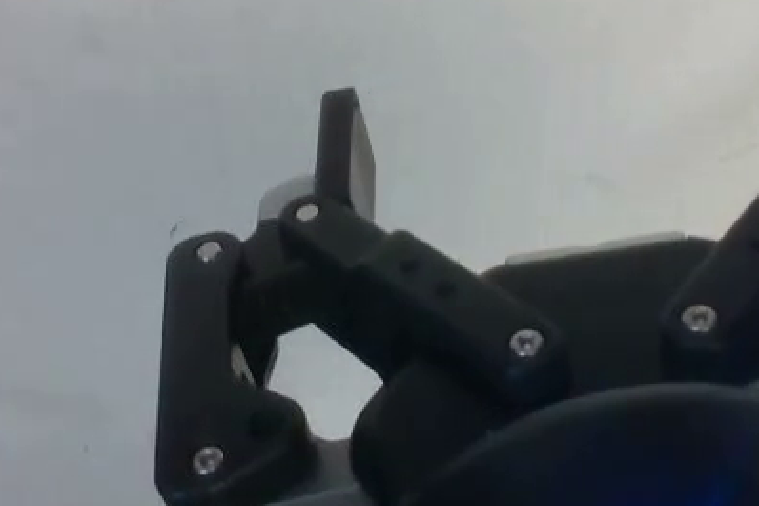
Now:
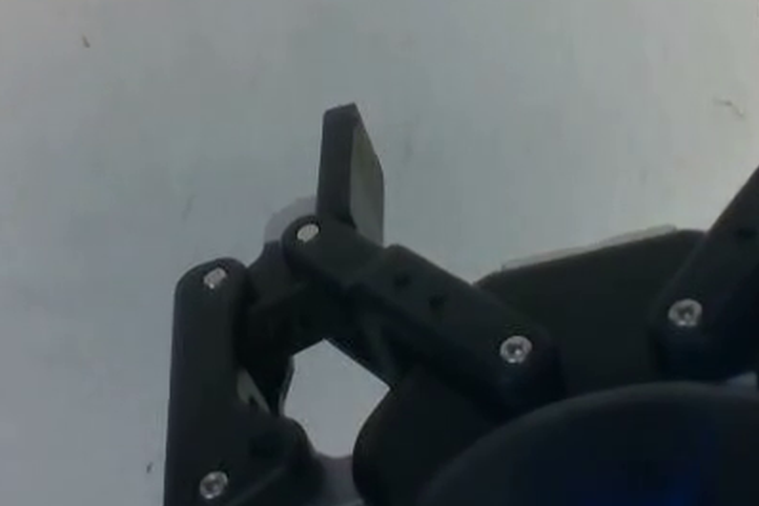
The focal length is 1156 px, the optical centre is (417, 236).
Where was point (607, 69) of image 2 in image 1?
out of view
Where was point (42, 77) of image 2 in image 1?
out of view
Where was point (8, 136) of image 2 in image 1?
out of view
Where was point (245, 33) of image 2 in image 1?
out of view
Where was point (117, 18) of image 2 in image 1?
out of view
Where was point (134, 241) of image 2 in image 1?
out of view
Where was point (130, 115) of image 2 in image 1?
out of view
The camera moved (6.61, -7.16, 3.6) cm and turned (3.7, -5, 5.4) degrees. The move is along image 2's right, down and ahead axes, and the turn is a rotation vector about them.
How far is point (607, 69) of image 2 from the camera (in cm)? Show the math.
Match in image 1: out of view, so can't triangulate
Depth ≈ 46.1 cm
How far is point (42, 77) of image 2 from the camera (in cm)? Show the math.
Match in image 1: out of view, so can't triangulate
Depth ≈ 46.8 cm
